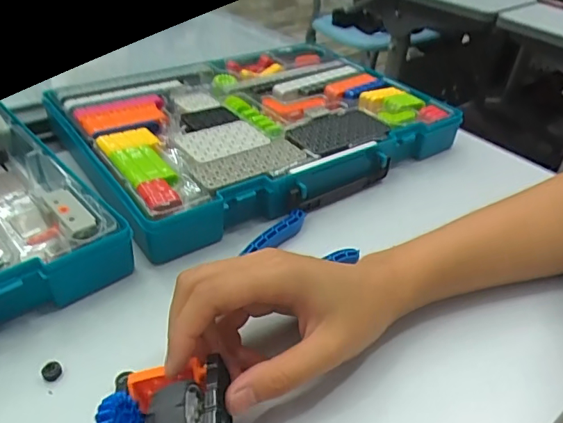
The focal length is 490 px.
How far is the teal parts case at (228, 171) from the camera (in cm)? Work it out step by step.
Edges: (90, 182), (462, 113)
Actual size ≈ 39.0 cm
Size in pixels = sqrt((462 - 90)^2 + (182 - 113)^2) = 378 px
Distance = focal length * actual size / size in pixels = 490 * 39.0 / 378 = 50.6 cm
